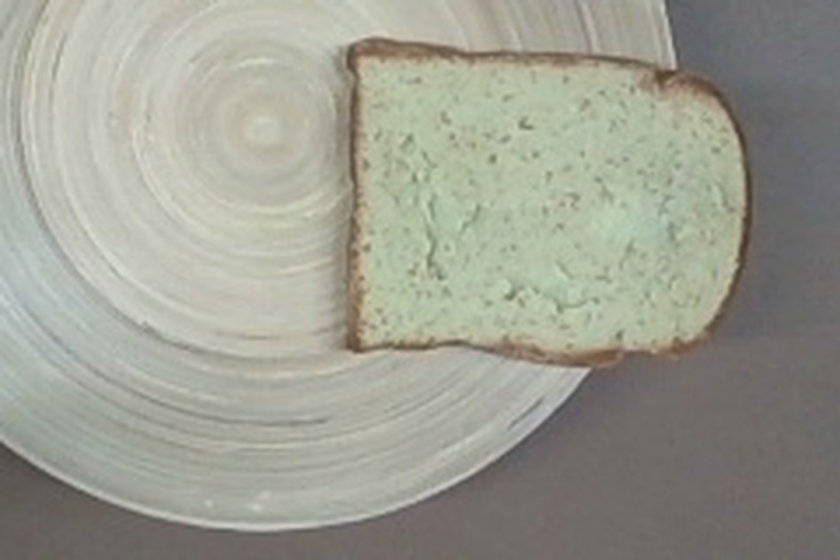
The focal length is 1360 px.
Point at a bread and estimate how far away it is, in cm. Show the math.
Position in the image: (547, 204)
Endpoints: (355, 193), (746, 221)
Apparent span = sqrt((746 - 355)**2 + (221 - 193)**2) = 392 px
Actual span ~ 14.0 cm
Distance = focal length * actual span / apparent span = 1360 * 14.0 / 392 = 48.6 cm
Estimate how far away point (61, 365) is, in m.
0.517
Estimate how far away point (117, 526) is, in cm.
55.5
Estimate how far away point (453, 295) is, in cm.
49.6
